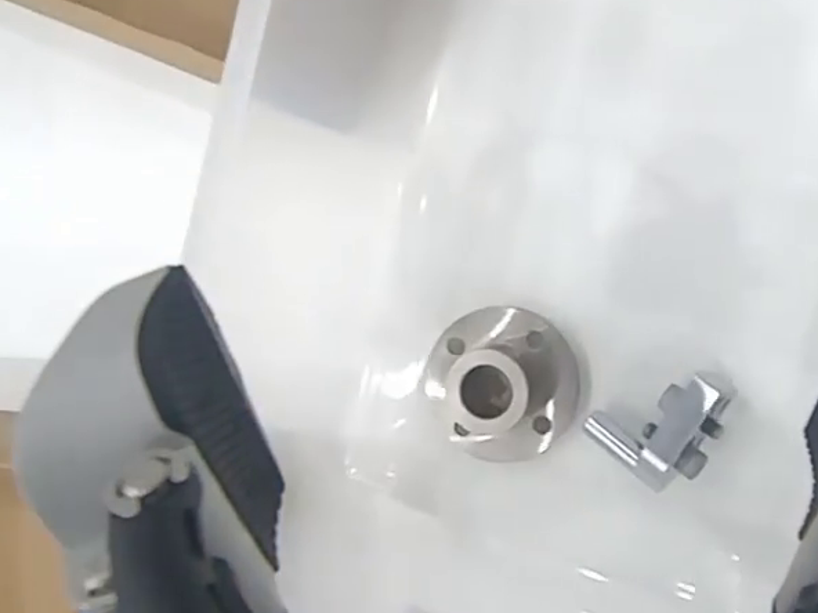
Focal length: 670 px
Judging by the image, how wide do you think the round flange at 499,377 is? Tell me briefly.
Width-wise, the round flange at 499,377 comes in at 5.3 centimeters.
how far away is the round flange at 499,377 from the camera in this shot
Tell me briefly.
In this image, the depth of the round flange at 499,377 is roughly 23.7 centimeters.
